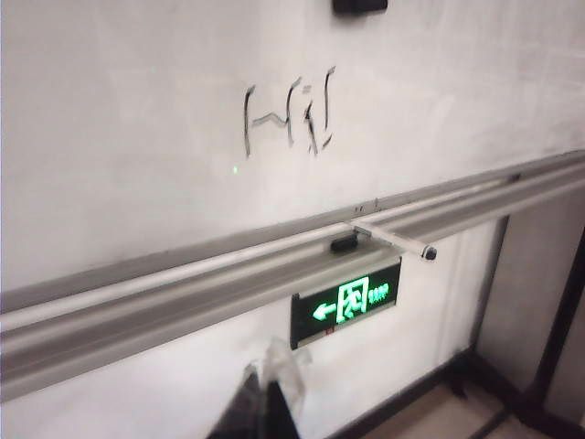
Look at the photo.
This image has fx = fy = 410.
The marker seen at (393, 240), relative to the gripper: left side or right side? right
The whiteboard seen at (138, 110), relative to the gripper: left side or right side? left
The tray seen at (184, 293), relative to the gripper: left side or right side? left
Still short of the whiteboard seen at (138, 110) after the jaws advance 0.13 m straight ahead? Yes
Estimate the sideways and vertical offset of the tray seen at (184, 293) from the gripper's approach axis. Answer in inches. left 3.9, down 2.7
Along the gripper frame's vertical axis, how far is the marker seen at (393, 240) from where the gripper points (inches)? down 2.7
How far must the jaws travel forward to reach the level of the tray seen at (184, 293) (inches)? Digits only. 6.5
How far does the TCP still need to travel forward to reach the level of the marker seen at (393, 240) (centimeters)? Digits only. 27.7
